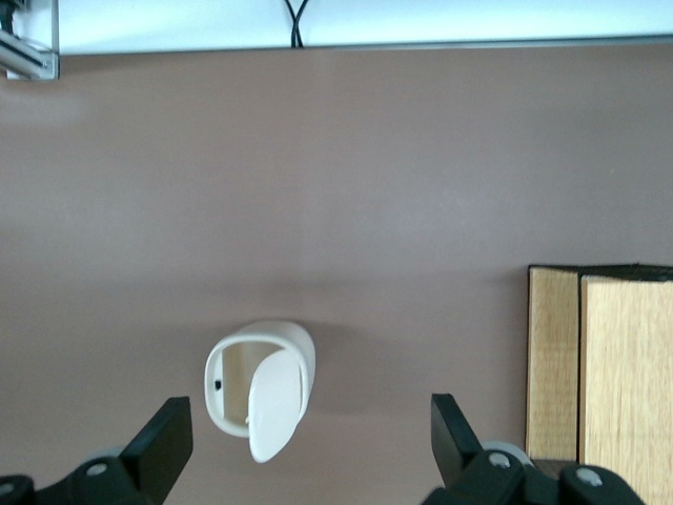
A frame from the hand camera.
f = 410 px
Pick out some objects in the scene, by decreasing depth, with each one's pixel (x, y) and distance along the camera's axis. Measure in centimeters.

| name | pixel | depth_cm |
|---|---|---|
| white plastic container | [259, 378] | 50.2 |
| wooden box | [600, 351] | 45.7 |

